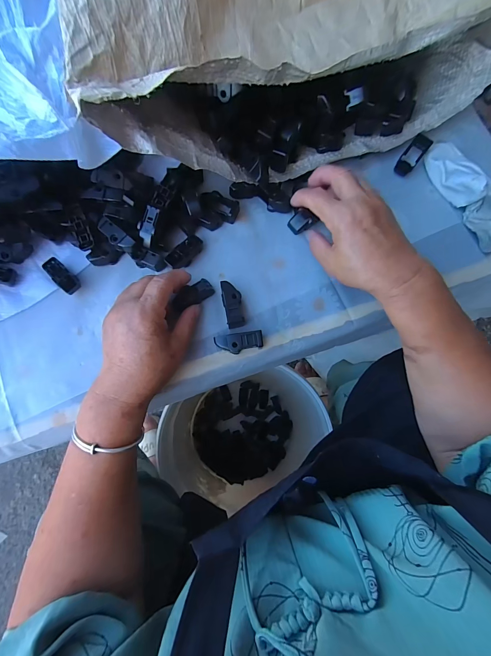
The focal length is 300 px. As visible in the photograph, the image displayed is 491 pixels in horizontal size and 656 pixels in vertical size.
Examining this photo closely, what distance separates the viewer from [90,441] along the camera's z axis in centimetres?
24.9

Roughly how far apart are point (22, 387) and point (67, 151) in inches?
8.84

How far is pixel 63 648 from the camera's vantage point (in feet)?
0.672

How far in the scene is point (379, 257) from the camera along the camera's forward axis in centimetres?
26.5

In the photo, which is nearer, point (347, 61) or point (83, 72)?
point (83, 72)

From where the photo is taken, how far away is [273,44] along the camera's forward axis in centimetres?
28.4

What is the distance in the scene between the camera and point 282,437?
76.2 cm

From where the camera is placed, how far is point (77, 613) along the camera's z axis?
21.5 cm

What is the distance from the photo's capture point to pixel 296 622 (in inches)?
7.43

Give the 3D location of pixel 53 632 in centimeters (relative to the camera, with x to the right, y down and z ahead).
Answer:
(-12.9, 20.5, 20.0)

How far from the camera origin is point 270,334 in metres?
0.325

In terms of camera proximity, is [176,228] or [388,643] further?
[176,228]

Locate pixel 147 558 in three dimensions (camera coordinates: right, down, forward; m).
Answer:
(-0.099, 0.233, 0.301)

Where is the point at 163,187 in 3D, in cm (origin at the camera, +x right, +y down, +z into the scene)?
(-8.8, -15.1, 32.1)

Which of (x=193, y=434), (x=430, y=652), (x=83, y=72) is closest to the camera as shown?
(x=430, y=652)

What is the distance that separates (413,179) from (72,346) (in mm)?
453

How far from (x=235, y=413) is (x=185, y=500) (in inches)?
14.11

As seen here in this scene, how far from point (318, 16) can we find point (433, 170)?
0.211 meters

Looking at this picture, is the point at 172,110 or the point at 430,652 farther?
the point at 172,110

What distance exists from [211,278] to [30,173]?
0.672 ft

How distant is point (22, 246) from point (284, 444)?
673mm

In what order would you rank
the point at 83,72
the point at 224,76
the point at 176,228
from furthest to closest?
the point at 176,228, the point at 224,76, the point at 83,72

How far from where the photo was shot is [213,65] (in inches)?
9.50
